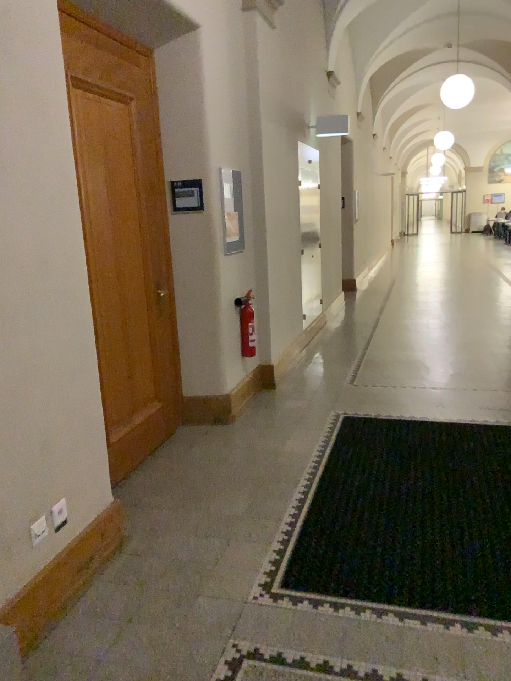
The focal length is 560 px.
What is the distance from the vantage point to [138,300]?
3.51 metres

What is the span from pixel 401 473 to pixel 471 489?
38 centimetres

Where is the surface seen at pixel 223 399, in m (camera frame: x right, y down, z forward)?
(-0.23, 0.49, 4.15)

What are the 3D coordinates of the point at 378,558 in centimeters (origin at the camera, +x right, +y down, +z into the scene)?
(53, 97, 243)

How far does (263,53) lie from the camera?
15.3 feet

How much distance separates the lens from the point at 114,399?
322 centimetres

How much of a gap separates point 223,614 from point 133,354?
1.74 metres

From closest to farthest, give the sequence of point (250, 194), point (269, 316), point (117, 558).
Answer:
1. point (117, 558)
2. point (250, 194)
3. point (269, 316)

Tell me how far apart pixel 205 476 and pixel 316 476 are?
0.65m

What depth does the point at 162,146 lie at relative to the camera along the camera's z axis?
3654 millimetres

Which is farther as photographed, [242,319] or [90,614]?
[242,319]

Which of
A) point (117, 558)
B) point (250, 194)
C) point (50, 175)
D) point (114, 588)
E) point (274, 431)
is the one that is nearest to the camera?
point (50, 175)

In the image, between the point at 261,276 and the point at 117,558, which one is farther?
the point at 261,276

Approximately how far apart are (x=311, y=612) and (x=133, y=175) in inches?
102

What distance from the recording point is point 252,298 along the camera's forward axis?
4.71m

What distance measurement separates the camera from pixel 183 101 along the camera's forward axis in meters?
3.68

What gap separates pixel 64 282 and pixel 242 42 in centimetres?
302

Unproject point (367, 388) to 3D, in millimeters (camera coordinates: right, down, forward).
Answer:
(943, 463, 4707)

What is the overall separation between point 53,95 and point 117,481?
6.70ft

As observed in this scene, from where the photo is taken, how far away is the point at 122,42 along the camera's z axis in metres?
3.31

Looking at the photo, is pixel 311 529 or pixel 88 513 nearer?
pixel 88 513

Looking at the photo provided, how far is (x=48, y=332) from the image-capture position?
2133 mm

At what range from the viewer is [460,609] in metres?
2.10
